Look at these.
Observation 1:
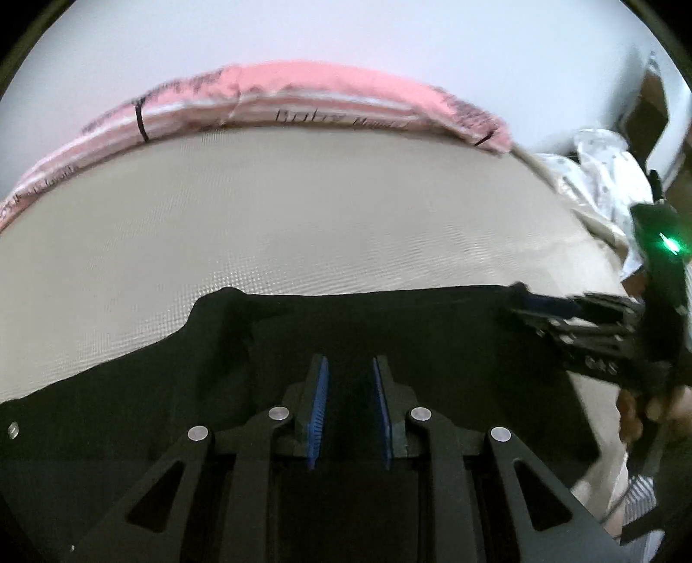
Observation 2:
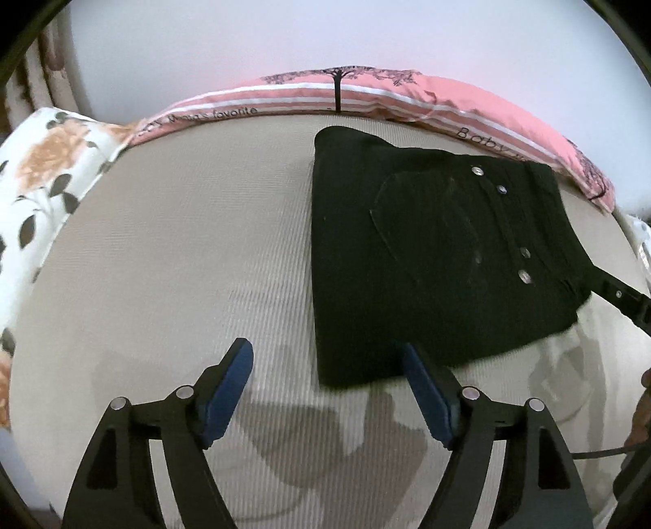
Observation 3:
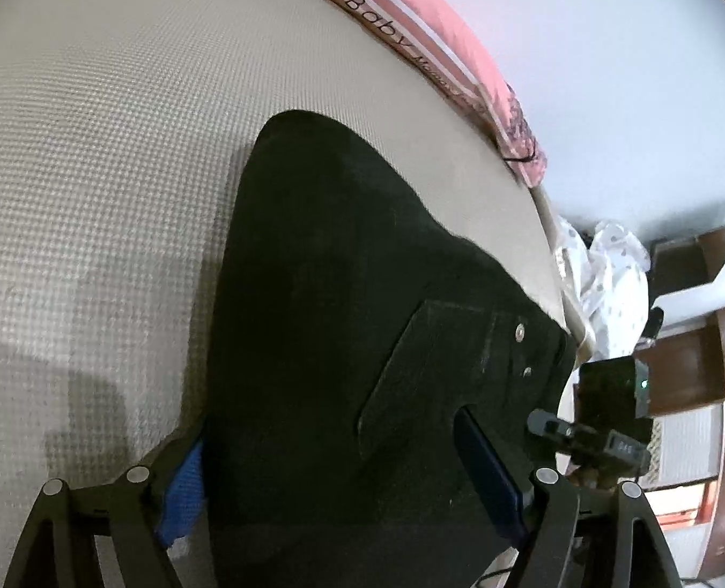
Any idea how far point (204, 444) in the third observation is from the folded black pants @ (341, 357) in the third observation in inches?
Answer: 2.2 inches
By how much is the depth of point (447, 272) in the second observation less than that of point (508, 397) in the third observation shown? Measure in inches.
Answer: 1.4 inches
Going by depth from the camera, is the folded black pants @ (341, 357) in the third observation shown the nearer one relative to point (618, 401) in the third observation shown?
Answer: yep
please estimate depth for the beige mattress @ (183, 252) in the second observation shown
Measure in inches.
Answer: 7.7 inches
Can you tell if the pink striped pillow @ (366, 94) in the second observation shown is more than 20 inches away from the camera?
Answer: nope
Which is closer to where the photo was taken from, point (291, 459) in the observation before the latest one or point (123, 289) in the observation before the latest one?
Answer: point (291, 459) in the observation before the latest one
